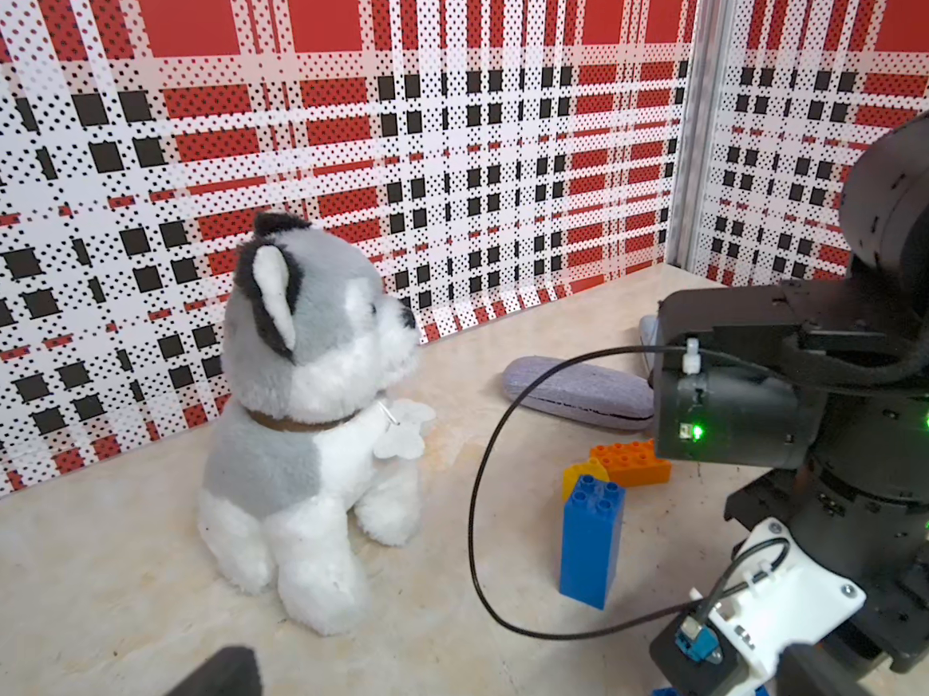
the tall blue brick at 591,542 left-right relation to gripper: Right.
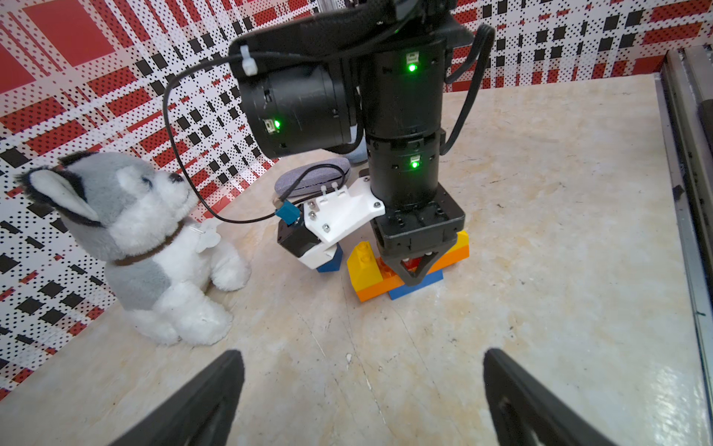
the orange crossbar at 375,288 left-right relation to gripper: Right.
